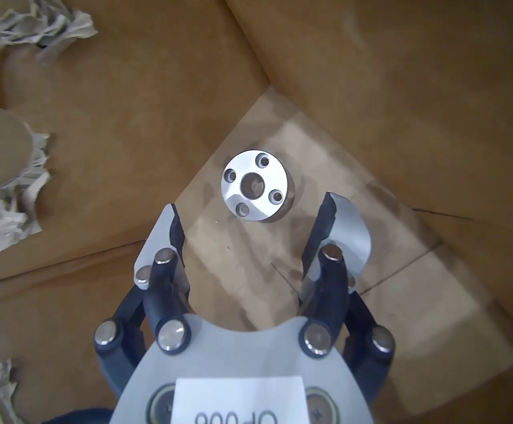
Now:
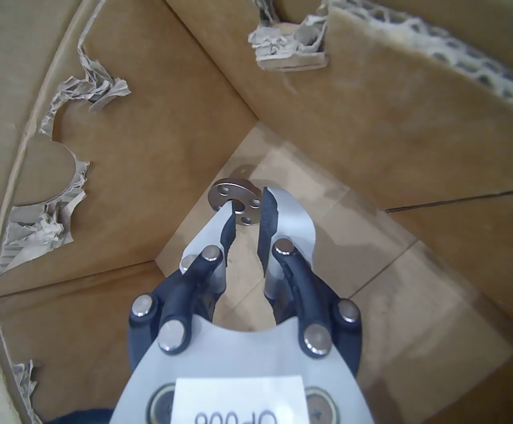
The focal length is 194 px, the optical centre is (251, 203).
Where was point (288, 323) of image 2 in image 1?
on the gripper
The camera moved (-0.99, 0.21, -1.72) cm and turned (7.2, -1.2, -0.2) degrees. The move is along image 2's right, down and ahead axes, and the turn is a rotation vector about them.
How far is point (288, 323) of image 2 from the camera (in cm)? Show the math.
In image 1: it moves with the camera, so can't triangulate
Depth by eye ≈ 6.3 cm
